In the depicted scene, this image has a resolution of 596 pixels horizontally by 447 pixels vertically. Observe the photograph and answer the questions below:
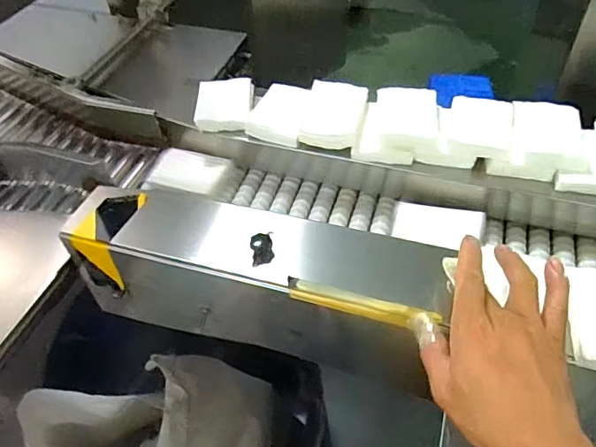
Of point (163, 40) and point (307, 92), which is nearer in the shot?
point (307, 92)

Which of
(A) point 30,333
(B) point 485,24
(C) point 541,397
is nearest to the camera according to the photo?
(C) point 541,397

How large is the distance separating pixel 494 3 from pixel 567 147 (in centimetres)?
207.7

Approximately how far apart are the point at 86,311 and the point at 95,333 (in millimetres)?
63

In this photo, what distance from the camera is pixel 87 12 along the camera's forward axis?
0.962 meters

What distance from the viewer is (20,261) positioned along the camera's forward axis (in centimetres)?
74.4

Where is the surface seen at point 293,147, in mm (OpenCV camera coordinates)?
(-6, -99, 633)

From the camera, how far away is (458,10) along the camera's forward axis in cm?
238.7

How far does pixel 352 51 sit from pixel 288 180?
197.7 centimetres

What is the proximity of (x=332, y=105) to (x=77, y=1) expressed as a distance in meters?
0.602

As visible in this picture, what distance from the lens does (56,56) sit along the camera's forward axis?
91.4 cm

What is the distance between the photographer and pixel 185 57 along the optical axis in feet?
3.312

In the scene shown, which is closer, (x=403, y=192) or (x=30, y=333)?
(x=403, y=192)

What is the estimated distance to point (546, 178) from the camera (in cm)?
55.8

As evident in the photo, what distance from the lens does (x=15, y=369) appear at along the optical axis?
918mm

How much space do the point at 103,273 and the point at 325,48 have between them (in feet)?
4.852

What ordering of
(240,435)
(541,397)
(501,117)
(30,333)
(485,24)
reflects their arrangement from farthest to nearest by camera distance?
1. (485,24)
2. (30,333)
3. (240,435)
4. (501,117)
5. (541,397)

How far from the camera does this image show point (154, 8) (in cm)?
92.9

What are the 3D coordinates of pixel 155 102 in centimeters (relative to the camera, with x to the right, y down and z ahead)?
(-29.0, -24.7, 99.7)

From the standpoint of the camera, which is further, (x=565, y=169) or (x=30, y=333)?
(x=30, y=333)

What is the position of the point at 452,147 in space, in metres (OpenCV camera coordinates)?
(0.182, -0.090, 0.578)

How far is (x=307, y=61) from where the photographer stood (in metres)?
1.785

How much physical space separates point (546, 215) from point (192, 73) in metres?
0.739
